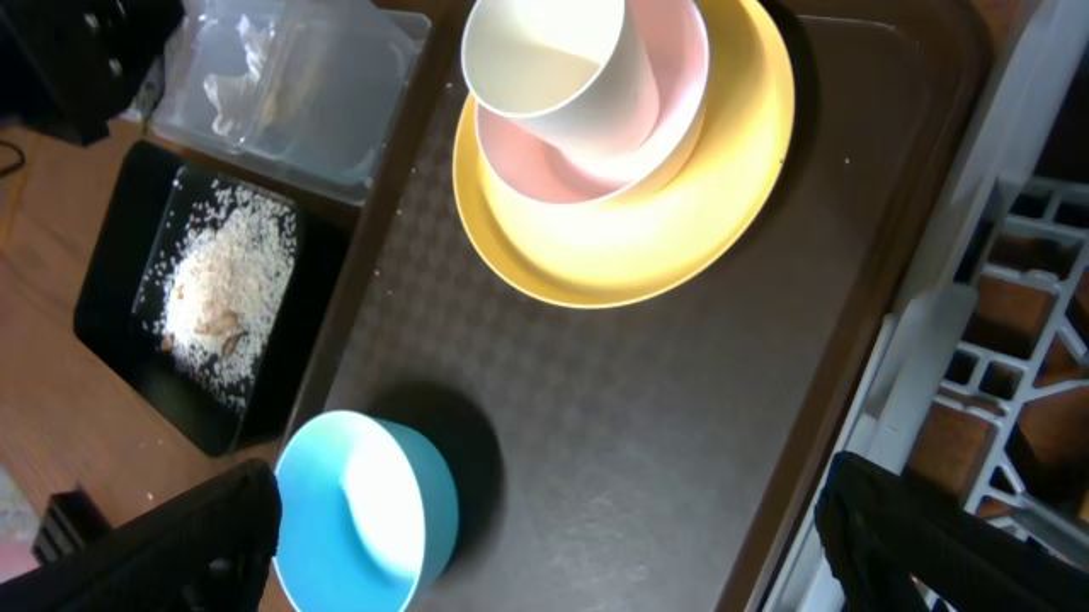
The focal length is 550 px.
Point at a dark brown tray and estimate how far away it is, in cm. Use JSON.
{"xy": [655, 407], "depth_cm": 27.2}
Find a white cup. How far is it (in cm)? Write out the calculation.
Pixel: (553, 53)
Edges: (467, 79), (654, 79)
Span in pixels = 654 - 467 = 187 px
Physical span ~ 7.9 cm
Distance = focal length * physical span / span in pixels = 550 * 7.9 / 187 = 23.2 cm
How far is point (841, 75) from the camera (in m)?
0.25
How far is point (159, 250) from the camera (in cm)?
51.0
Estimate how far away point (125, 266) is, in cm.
50.6
